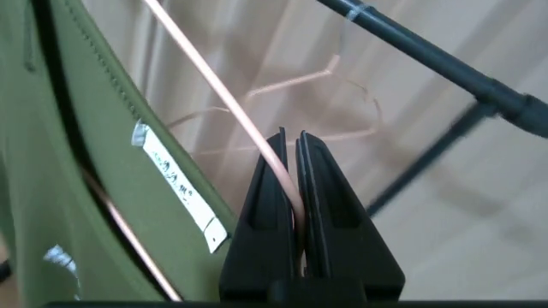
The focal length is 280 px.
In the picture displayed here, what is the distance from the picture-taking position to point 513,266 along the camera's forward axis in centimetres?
70.5

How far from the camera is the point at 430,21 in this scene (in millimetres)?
452

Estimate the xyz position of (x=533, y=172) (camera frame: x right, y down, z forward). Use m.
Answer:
(0.531, 0.038, 0.554)

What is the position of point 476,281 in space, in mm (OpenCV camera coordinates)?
(587, 368, 785)

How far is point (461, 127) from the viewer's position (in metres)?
0.299

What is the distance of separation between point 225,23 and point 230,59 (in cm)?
7.5

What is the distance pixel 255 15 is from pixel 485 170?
1.892 feet

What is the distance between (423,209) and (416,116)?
271 millimetres

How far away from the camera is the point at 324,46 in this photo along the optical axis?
0.530 m

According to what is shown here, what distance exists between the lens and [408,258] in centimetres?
82.8

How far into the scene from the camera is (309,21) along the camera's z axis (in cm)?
51.0

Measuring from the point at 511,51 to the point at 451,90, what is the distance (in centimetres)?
9.9

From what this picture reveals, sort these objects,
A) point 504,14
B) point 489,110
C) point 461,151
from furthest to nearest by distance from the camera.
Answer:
1. point 461,151
2. point 504,14
3. point 489,110

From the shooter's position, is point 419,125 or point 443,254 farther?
point 443,254

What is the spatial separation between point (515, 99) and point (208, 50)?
21.34 inches

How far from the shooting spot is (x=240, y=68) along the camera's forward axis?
61.0 cm

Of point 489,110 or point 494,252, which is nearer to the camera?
point 489,110

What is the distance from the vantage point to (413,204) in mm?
694

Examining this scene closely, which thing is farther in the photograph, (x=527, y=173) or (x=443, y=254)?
(x=443, y=254)

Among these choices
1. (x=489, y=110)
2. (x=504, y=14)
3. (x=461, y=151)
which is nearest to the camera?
(x=489, y=110)

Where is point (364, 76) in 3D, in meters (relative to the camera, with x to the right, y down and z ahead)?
(0.180, -0.151, 0.541)

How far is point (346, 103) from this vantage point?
23.13 inches

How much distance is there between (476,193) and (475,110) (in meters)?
0.450
